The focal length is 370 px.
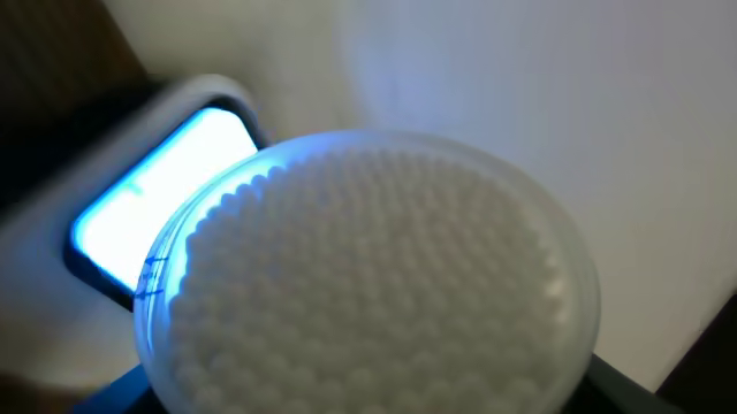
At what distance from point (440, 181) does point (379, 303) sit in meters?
0.03

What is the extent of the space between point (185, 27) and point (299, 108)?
0.07 metres

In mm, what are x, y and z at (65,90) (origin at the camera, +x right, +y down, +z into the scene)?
(-141, -54, 174)

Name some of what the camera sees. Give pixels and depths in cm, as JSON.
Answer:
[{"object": "barcode scanner", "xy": [161, 197], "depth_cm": 13.3}]

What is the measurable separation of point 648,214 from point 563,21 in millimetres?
137

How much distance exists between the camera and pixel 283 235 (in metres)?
0.08

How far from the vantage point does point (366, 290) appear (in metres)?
0.07

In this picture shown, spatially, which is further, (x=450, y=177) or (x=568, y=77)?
(x=568, y=77)

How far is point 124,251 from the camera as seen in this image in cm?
12.6

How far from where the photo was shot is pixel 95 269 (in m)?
0.12

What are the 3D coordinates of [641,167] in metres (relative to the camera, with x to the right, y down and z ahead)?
(0.152, -0.021, 0.203)

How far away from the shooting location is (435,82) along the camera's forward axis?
192 millimetres

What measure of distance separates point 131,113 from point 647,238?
29.1 cm

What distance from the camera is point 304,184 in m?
0.09

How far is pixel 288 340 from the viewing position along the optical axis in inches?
2.50

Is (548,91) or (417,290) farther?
(548,91)

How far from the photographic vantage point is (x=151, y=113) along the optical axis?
126 millimetres

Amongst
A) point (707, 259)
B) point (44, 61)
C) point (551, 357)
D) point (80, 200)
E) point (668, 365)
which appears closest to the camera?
point (551, 357)
